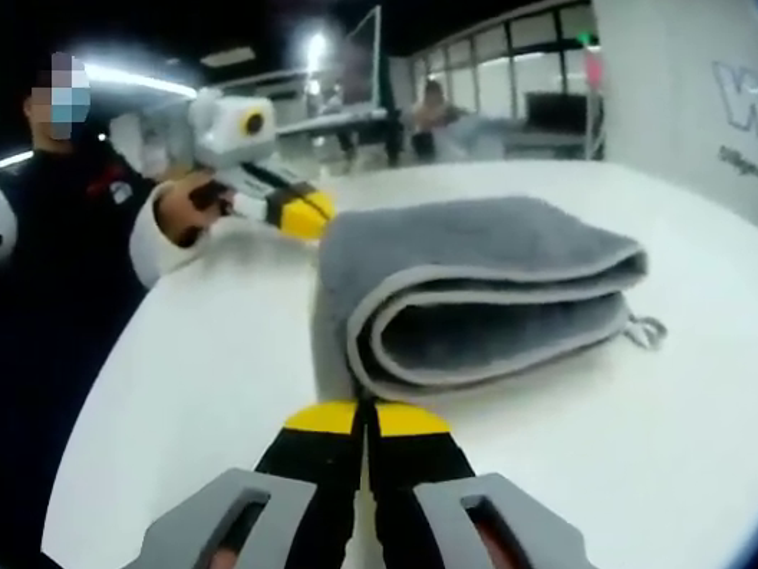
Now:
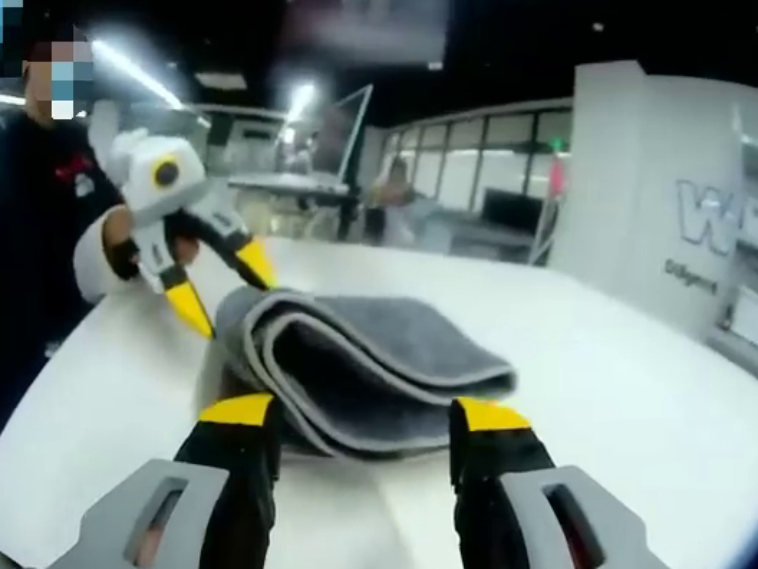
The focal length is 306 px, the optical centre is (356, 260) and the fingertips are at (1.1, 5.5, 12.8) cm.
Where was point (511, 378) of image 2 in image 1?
[643, 259]
